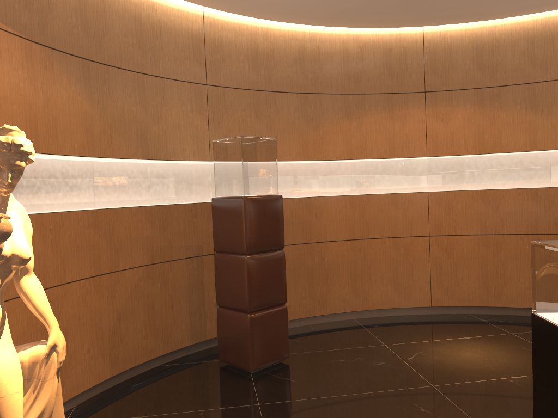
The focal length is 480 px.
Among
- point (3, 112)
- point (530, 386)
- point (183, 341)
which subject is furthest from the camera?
point (183, 341)

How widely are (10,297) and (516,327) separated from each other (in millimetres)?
4694

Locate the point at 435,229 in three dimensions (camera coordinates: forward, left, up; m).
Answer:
(5.61, -1.82, -0.24)

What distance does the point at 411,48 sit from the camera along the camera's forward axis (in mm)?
5538

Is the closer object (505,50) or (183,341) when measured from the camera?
(183,341)

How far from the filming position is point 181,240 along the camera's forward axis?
4.51m

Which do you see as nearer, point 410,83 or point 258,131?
point 258,131

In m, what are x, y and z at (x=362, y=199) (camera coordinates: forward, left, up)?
(5.56, -0.96, 0.11)

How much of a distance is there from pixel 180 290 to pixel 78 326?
110cm

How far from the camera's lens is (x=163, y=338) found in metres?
4.34

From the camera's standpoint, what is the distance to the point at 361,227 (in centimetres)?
557

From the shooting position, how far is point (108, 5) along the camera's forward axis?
3.89 meters

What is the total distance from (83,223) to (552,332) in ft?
10.2

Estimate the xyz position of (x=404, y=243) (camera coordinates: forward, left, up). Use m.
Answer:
(5.63, -1.46, -0.40)

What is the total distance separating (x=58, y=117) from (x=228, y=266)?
1.75 meters

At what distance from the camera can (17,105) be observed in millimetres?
3077

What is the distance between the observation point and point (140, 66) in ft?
13.7

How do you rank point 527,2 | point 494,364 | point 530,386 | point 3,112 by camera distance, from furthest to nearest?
point 527,2, point 494,364, point 530,386, point 3,112

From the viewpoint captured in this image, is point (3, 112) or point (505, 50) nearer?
point (3, 112)

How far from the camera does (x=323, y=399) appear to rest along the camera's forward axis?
11.5ft

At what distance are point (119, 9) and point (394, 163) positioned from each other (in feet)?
10.8

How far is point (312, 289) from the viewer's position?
5420mm

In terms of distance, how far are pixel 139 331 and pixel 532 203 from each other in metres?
4.32
